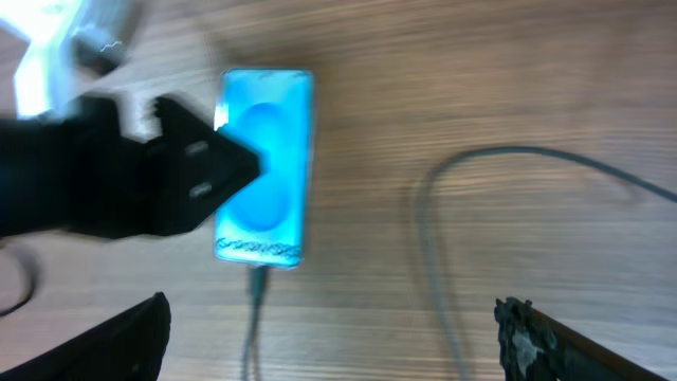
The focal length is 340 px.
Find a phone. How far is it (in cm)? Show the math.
Location: (264, 107)
Edges: (263, 69), (263, 264)
Size in the image = 264 - 69 = 195 px
Actual size ≈ 14.5 cm
Depth = focal length × actual size / size in the image = 340 × 14.5 / 195 = 25.3 cm
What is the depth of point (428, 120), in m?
0.24
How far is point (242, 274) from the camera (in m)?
0.27
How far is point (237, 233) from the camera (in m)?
0.26
